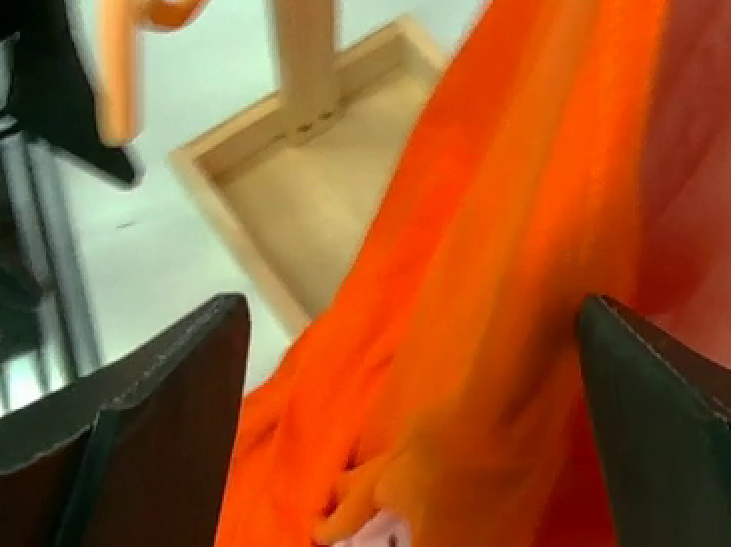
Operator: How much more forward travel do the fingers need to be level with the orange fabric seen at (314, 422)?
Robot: 0.149 m
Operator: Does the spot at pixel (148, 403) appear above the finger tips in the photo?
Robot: No
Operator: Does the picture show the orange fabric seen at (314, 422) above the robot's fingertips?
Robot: No
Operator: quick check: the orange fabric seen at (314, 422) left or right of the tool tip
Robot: Left
